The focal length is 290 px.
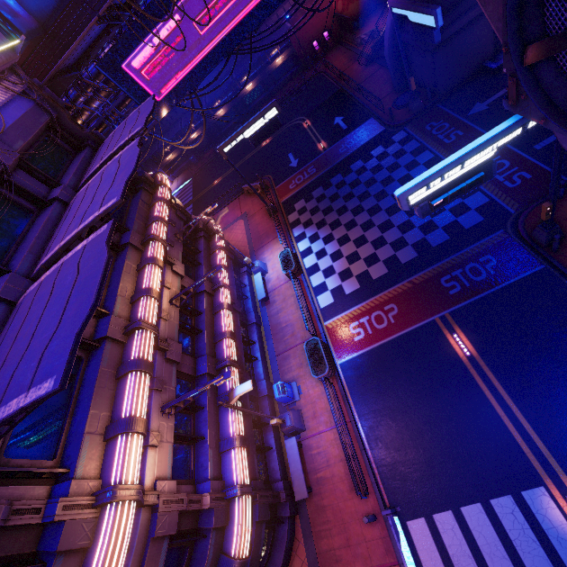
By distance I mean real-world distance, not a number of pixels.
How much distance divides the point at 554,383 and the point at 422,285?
643cm

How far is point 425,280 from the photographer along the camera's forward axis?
50.5ft

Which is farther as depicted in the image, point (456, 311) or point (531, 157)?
point (531, 157)

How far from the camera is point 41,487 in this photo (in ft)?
22.5

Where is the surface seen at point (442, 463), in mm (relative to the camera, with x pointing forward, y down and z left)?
(11414, 7119, -6265)

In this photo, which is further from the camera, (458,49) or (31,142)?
(458,49)

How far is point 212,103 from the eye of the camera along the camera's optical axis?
39.3 m

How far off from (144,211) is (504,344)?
18184 mm

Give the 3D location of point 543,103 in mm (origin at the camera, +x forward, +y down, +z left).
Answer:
(6049, -3788, -5446)

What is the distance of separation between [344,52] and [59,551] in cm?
4486

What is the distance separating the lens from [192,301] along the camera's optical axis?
15986 millimetres

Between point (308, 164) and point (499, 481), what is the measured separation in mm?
25354

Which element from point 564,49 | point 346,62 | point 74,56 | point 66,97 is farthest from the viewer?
point 346,62

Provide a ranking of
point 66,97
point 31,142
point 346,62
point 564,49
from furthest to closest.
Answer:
point 346,62, point 66,97, point 31,142, point 564,49

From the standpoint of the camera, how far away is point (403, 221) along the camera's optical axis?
59.0 feet

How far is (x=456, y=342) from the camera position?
519 inches

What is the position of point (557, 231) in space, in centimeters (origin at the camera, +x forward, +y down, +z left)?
(1242, -223, -1178)

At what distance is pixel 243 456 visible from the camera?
11.1m

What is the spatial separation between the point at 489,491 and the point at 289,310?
1266 cm

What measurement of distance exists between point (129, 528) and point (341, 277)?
596 inches

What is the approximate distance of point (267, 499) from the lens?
38.9 feet

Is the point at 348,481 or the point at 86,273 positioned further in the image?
the point at 348,481

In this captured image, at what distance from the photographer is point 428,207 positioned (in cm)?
1014
